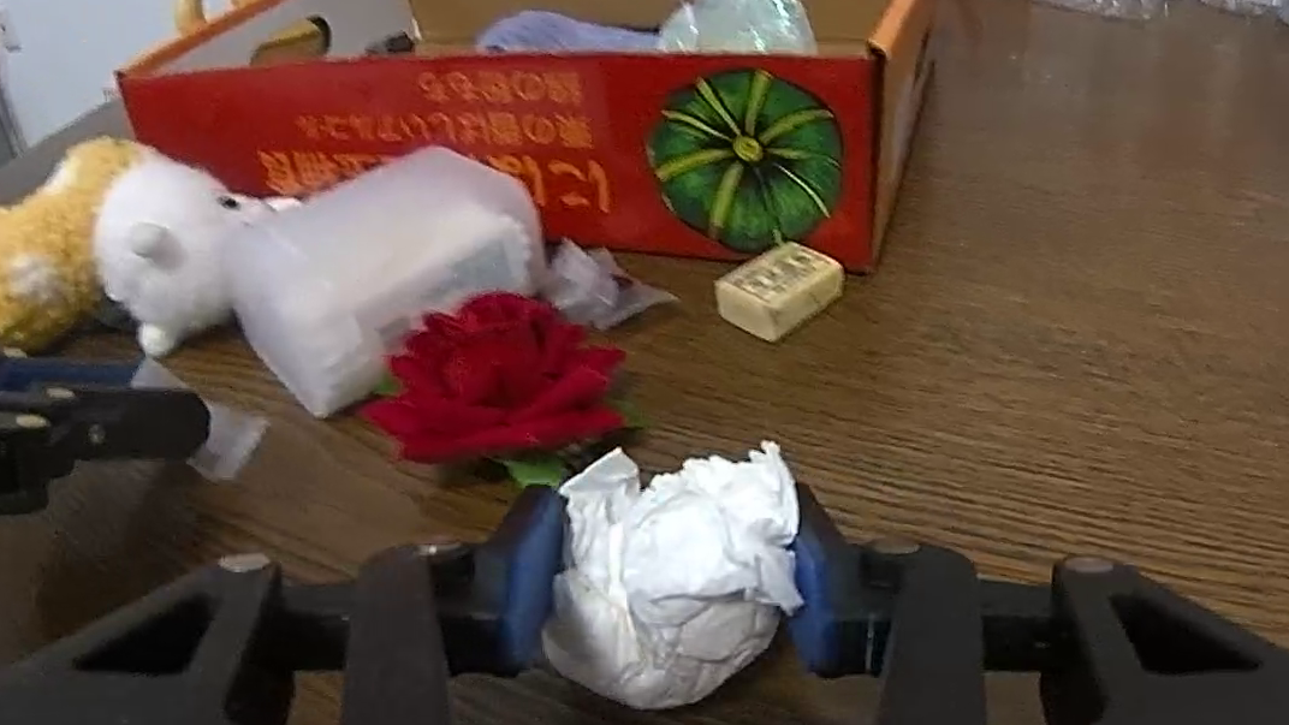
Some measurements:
[request] Which vertical rule-of-thirds line is the yellow-and-white plush toy farther from: left or right?
[reply] right
[request] If the yellow-and-white plush toy rolls and bumps the small beige block @ (778, 289), does the small beige block @ (778, 289) get pushed left or right as the camera sees it?
[reply] right
[request] With equal real widths, which would appear wider in the image: the crumpled white paper ball or the yellow-and-white plush toy?
[reply] the crumpled white paper ball
